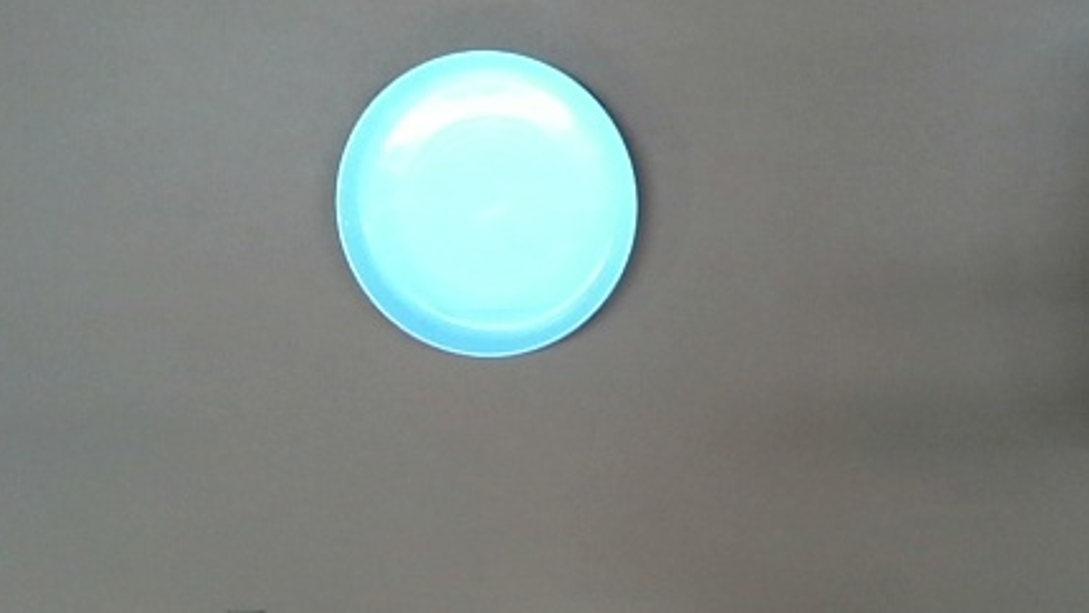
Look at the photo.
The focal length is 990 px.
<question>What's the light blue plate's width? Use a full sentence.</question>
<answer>The estimated width of the light blue plate is 18.4 cm.</answer>
